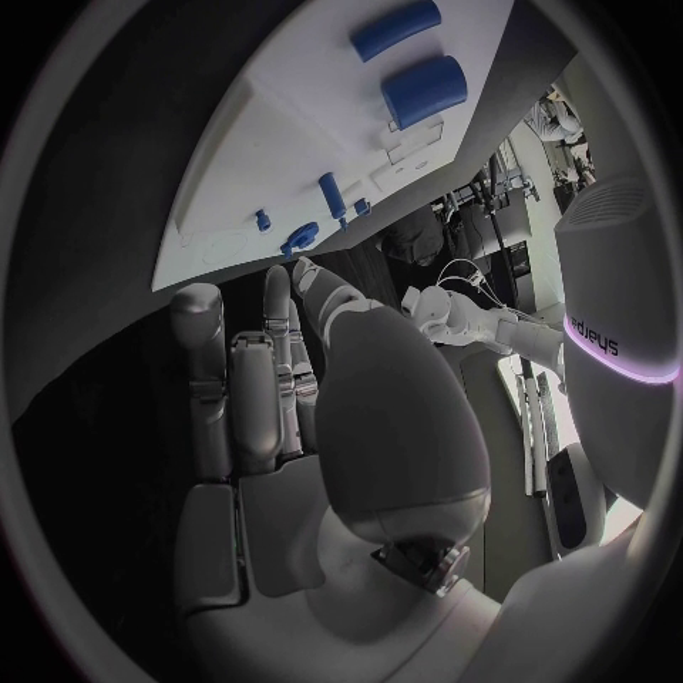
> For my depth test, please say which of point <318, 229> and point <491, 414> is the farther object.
point <491, 414>
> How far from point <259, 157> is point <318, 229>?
21.3 centimeters
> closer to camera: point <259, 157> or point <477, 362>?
point <259, 157>
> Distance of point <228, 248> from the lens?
21.3 centimeters
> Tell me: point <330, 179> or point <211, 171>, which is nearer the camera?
point <211, 171>
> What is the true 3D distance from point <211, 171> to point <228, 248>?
13.7 centimeters
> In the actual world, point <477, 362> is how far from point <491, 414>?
78.3 centimeters
